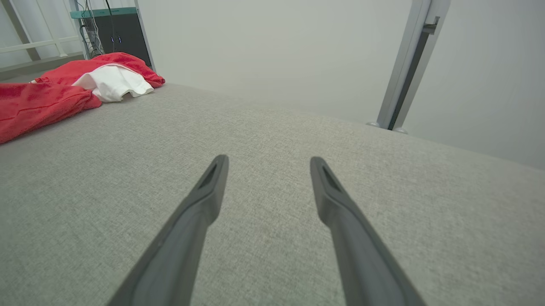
Q: What depth would a depth sensor at the camera report for point (348, 239)? Tell me briefly.
A: Approximately 0.067 m.
Q: what depth is point (470, 177) at
Tell me briefly.
A: That's 0.205 m.
Q: What distance separates point (485, 129) from the camera? Tell me briefly.
A: I'd say 0.449 m.
Q: I want the one farther from the camera, point (106, 220) or point (64, 125). Tell me briefly.
A: Point (64, 125), by depth.
Q: Point (491, 143) to point (175, 140), how far? Tell me briefly.
A: roughly 0.654 m
Q: Find the depth of point (491, 143). Tell me briefly.
A: Depth: 0.455 m.
Q: Is the gap between the camera and point (175, 140) smaller than 0.2 m?
A: No
